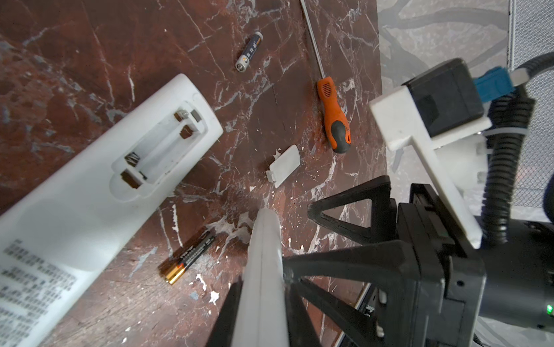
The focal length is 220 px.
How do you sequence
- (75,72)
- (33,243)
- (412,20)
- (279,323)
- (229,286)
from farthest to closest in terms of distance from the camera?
(412,20), (229,286), (75,72), (33,243), (279,323)

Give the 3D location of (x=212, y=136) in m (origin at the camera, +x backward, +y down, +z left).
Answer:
(-0.161, -0.025, 0.048)

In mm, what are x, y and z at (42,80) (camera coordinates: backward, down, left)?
(-106, -45, 120)

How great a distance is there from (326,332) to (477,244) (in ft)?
0.968

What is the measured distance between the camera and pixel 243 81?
209 mm

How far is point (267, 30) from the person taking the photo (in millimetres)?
232

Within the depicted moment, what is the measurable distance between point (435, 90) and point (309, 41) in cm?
21.6

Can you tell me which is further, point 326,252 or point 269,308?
point 326,252

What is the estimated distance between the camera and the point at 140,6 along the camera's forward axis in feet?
0.459

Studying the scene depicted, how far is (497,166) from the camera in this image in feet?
0.402

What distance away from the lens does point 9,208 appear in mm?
99

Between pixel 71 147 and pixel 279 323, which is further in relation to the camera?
pixel 71 147

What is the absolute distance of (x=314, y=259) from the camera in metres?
0.139

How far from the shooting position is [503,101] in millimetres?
125

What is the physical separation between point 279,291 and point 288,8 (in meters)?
0.282

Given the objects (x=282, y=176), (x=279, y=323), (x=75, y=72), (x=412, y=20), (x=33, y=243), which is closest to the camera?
(x=279, y=323)

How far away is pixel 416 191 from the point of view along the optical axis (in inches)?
7.46

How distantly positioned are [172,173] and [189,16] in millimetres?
116

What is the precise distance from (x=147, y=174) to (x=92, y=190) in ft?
0.092

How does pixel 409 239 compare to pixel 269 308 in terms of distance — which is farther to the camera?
pixel 409 239

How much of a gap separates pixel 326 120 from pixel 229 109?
163 millimetres

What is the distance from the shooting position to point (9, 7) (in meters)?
0.097

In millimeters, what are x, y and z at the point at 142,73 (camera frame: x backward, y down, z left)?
(-142, -62, 90)
